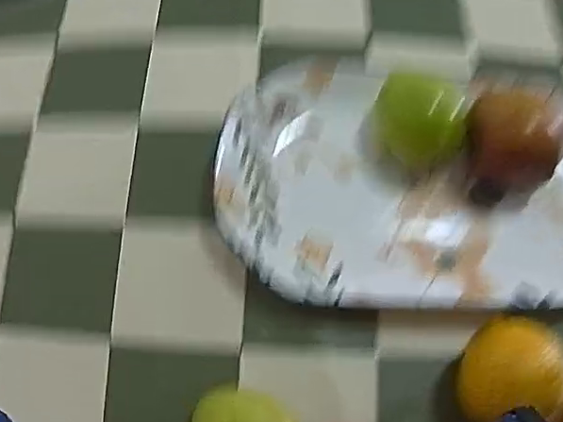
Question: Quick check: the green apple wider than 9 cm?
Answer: No.

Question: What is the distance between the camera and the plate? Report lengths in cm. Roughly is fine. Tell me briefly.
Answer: The plate sits 34 cm from the camera.

